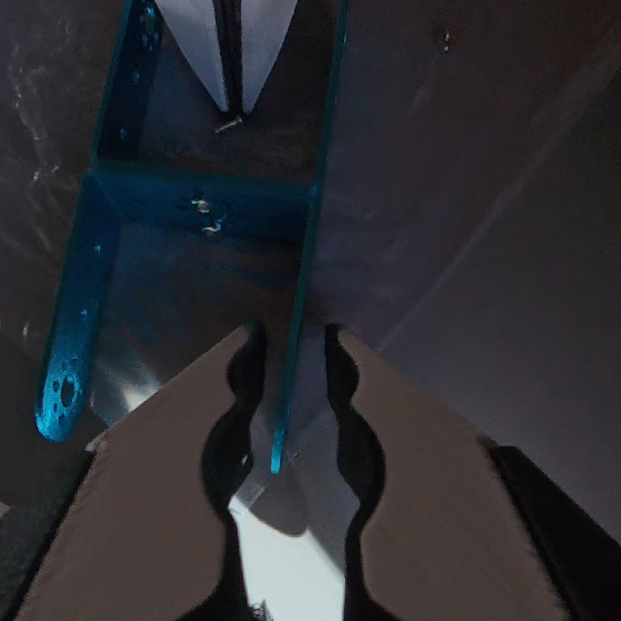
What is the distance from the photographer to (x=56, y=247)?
0.167 meters

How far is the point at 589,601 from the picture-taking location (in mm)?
67

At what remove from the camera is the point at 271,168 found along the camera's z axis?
0.571 feet

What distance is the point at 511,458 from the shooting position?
9.0 cm

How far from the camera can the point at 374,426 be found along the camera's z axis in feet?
0.321

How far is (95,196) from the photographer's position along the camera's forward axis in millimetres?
153

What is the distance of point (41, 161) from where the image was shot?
0.575 feet

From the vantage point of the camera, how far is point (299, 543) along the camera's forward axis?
0.143m

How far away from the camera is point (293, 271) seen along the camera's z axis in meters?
0.165
